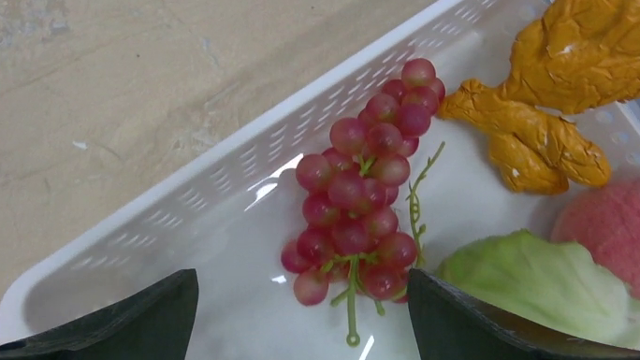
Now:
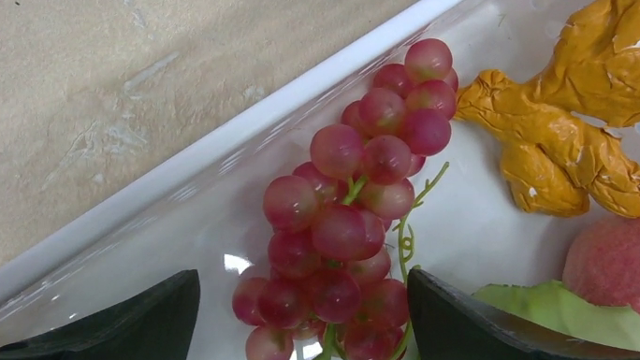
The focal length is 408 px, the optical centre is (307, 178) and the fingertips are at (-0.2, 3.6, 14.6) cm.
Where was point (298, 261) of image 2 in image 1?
[323, 213]
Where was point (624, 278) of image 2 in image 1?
[588, 232]
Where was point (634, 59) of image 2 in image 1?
[565, 61]
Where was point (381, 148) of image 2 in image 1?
[379, 131]
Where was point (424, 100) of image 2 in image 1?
[412, 99]
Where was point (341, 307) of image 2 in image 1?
[356, 244]
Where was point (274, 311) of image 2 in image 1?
[311, 253]
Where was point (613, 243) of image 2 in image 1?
[581, 208]
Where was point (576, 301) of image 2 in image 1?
[534, 240]
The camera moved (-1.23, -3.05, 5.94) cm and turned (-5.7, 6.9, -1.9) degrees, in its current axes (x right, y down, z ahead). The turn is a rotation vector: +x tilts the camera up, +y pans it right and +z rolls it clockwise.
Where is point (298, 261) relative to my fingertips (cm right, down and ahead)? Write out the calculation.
Same point in image 1: (323, 213)
Lens distortion: small
With the camera's turn undone = (323, 213) rotated by (5.7, -6.9, 1.9) degrees = (273, 172)
Parallax in y = 172 − 261 = -89 px
Pixels from centre = 172 − 178 = -6 px
Depth = (focal length × move down − pixels from centre × move ahead) / parallax = (408 × (-3.05) − (-6) × 5.94) / (-89) = (-1244.4 − (-35.64)) / (-89) = -1208.76 / (-89) = 13.6 cm
Right of the camera = (x − centre x) × depth / focal length = (298 − 307) × 13.6 / 408 = -0.3 cm
Down from the camera = (y − centre y) × depth / focal length = (261 − 178) × 13.6 / 408 = 2.8 cm
Offset = (right, down, depth) − fingertips = (-0.3, 2.8, 13.6) − (-0.2, 3.6, 14.6) = (-0.1, -0.8, -1.0) cm
Between the fingers? maybe
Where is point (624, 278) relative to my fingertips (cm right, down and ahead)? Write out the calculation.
Same point in image 1: (588, 232)
Lens distortion: small
With the camera's turn undone = (588, 232) rotated by (5.7, -6.9, 1.9) degrees = (518, 197)
Parallax in x = 518 − 624 = -106 px
Pixels from centre = 518 − 307 = 211 px
Depth = (focal length × move right − pixels from centre × move ahead) / parallax = (408 × (-1.23) − 211 × 5.94) / (-106) = (-501.84 − 1253.34) / (-106) = -1755.18 / (-106) = 16.6 cm
Right of the camera ≈ 13.1 cm
Down from the camera ≈ 4.1 cm
Offset = (right, down, depth) − fingertips = (13.1, 4.1, 16.6) − (-0.2, 3.6, 14.6) = (13.3, 0.5, 2.0) cm
Between the fingers? no
